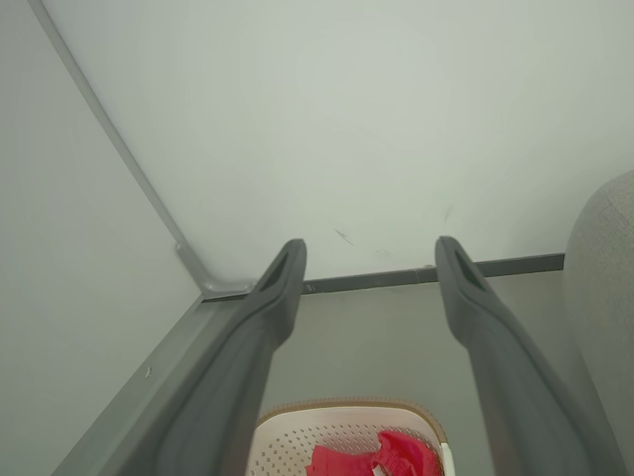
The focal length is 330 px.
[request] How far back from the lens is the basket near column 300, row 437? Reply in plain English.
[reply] Approximately 52.5 centimetres.
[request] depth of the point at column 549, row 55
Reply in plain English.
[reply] Maybe 52.3 centimetres.
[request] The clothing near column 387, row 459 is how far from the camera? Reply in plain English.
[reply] The clothing near column 387, row 459 sits about 41.8 centimetres away.
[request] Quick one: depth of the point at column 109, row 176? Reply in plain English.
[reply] Maybe 89.8 centimetres.
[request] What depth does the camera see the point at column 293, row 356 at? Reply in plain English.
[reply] About 81.1 centimetres from the camera.
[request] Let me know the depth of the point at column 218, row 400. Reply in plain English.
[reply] 6.4 centimetres or so.
